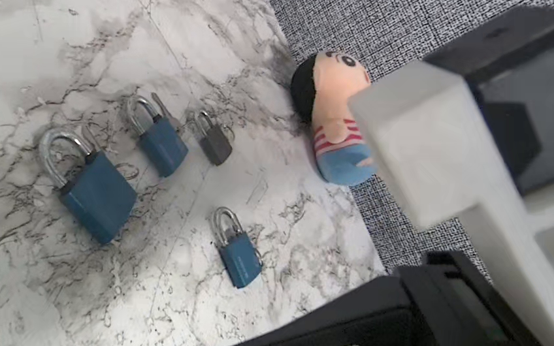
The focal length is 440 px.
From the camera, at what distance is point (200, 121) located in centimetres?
41.0

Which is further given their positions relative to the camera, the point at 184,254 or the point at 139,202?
the point at 184,254

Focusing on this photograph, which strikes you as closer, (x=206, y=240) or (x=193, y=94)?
(x=206, y=240)

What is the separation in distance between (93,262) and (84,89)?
119 millimetres

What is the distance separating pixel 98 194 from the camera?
25.1 cm

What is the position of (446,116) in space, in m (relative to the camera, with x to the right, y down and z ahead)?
(0.034, -0.011, 0.105)

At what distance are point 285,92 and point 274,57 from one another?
54 millimetres

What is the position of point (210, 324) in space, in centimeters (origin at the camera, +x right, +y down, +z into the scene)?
(-5.1, 10.6, 32.7)

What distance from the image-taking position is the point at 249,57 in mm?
570

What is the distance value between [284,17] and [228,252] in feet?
1.719

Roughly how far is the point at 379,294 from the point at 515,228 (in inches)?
2.63

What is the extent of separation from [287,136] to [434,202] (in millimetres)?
477

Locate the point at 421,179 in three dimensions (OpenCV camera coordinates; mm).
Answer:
(30, 1, 109)

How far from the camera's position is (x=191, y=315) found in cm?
31.2

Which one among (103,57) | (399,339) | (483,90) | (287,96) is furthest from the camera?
(287,96)

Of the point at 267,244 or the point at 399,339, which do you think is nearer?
the point at 399,339

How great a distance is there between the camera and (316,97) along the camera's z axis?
608 mm

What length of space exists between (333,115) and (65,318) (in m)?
0.449

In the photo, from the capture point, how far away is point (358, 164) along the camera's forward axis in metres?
0.602

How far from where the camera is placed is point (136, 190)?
1.000 ft

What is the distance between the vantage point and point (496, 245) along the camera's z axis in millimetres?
118

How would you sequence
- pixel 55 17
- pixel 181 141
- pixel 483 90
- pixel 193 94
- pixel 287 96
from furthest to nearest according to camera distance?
pixel 287 96, pixel 193 94, pixel 181 141, pixel 55 17, pixel 483 90

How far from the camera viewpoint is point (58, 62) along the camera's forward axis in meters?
0.278
